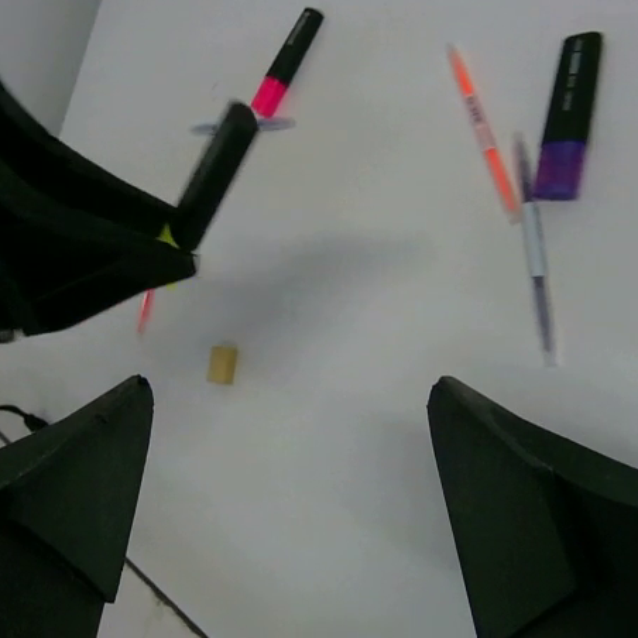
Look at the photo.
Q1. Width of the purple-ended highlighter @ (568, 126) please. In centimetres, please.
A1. 2.5 centimetres.

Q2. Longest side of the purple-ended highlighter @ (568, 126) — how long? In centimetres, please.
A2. 10.6 centimetres.

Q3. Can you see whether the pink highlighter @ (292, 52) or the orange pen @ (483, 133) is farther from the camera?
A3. The pink highlighter.

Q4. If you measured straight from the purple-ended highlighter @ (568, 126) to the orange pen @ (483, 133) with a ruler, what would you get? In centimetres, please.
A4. 5.9 centimetres.

